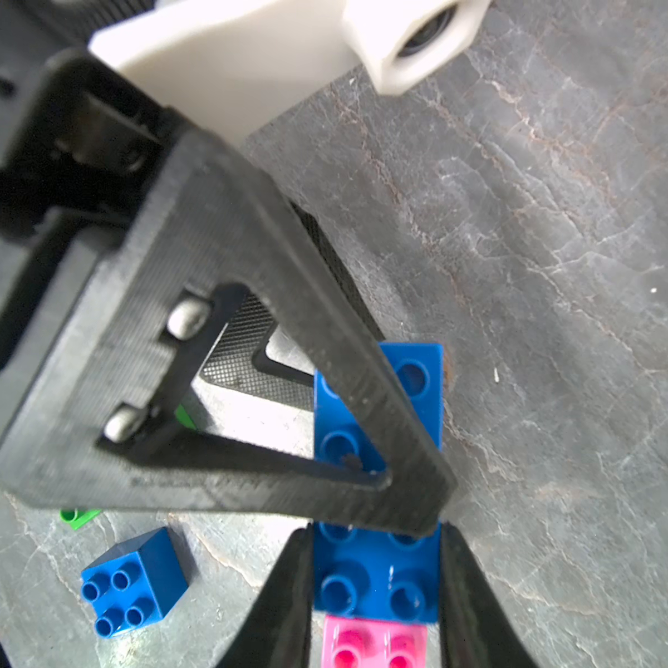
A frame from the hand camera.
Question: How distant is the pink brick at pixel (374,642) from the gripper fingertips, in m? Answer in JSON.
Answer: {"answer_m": 0.022}

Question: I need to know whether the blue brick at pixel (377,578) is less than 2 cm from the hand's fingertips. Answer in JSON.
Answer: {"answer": true}

